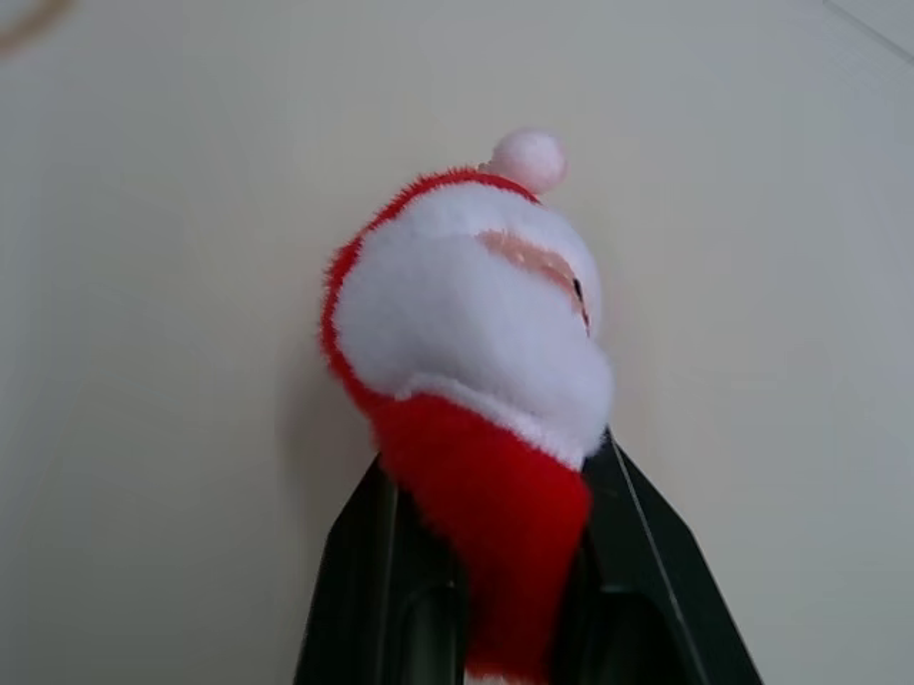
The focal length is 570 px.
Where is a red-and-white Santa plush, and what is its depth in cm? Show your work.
Position in the image: (461, 317)
Endpoints: (380, 450), (612, 383)
Apparent size = sqrt((612 - 380)**2 + (450 - 383)**2) = 241 px
True size ~ 2.9 cm
Distance from the camera = focal length * true size / apparent size = 570 * 2.9 / 241 = 6.9 cm
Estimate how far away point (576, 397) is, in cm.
6.2
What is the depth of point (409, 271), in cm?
7.2
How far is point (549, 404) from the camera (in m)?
0.061
